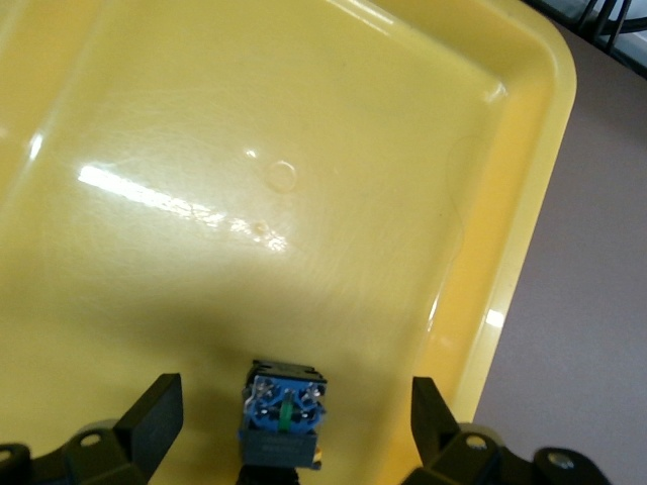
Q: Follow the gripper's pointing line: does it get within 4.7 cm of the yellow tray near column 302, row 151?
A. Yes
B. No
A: B
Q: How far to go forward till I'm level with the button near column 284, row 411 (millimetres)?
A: 8 mm
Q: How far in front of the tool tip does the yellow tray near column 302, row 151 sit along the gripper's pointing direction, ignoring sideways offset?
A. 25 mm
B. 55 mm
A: B
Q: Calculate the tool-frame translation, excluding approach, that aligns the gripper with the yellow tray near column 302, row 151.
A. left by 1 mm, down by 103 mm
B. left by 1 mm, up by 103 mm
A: B
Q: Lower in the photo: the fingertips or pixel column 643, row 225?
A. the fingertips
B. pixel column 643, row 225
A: A
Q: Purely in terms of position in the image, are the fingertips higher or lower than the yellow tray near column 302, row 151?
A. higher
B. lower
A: B
